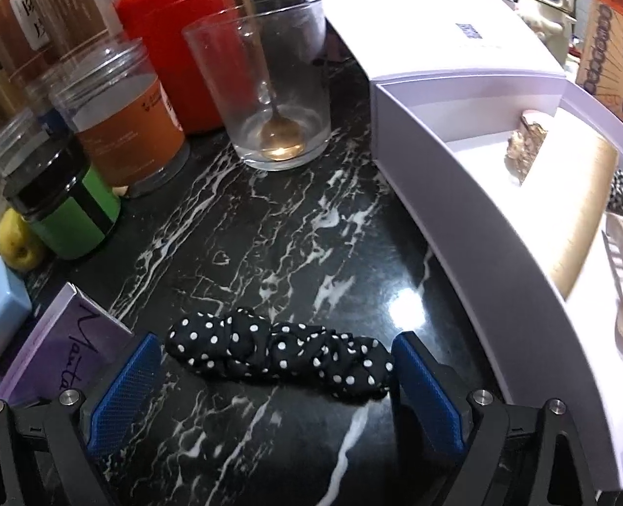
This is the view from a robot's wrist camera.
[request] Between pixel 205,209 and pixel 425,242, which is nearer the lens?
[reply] Pixel 425,242
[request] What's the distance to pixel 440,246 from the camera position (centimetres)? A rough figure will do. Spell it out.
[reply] Fifteen centimetres
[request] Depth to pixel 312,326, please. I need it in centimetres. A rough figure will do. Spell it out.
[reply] Thirteen centimetres
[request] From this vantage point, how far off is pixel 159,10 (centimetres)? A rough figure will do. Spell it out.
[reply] Fifteen centimetres
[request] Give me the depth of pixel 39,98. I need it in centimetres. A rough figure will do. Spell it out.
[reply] Fifteen centimetres
